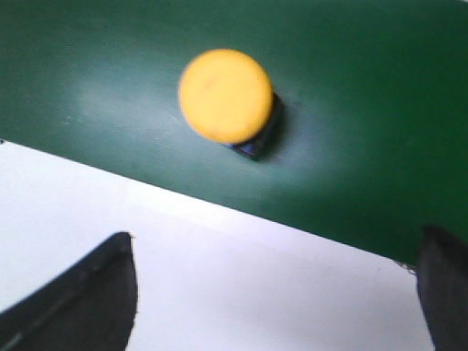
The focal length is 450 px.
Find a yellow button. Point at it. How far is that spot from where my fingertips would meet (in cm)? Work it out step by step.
Where the fingertips would meet: at (286, 264), depth: about 11.7 cm
Yellow button: at (224, 88), depth: about 16.7 cm
Forward = object depth - fingertip depth = 16.7 - 11.7 = 5.0 cm
Right of the fingertips: about -2.2 cm
Down from the fingertips: about -5.1 cm
Distance = sqrt(forward^2 + right^2 + down^2) = sqrt(5.0^2 + (-2.2)^2 + (-5.1)^2) = 7.5 cm
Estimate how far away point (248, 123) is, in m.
0.17
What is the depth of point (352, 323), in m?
0.31
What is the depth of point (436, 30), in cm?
25.6
